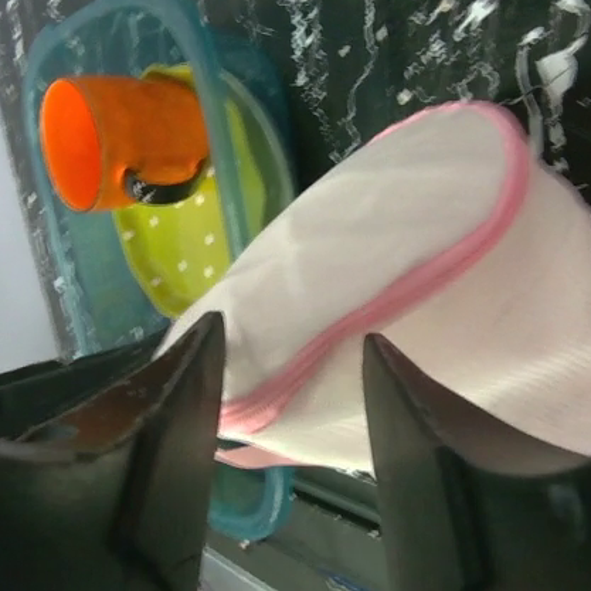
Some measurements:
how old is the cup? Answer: Can't tell the cup's age from a photo.
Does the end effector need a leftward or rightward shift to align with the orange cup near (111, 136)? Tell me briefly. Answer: Going by the photo, left.
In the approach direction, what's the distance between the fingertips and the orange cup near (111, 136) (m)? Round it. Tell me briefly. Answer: 0.19 m or so.
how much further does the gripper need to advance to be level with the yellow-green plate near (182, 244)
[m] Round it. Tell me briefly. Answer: About 0.22 m.
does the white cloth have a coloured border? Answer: Yes, it has a pink border.
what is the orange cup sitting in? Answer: a teal plastic bin
